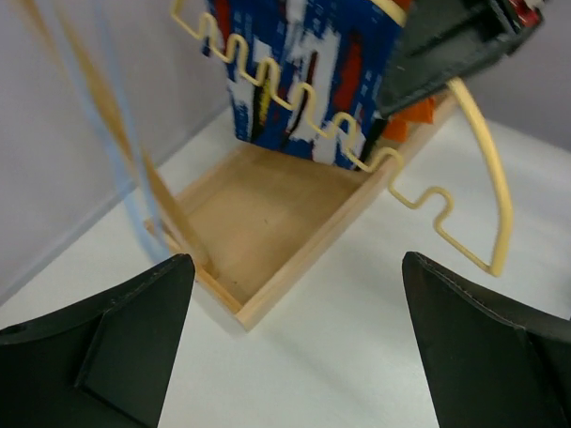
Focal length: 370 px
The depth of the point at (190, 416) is 47.8 centimetres.
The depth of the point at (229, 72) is 49.8 centimetres.
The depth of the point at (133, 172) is 35.4 centimetres.
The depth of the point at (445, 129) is 70.4 centimetres.
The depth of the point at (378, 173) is 60.2 centimetres.
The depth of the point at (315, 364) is 49.9 centimetres.
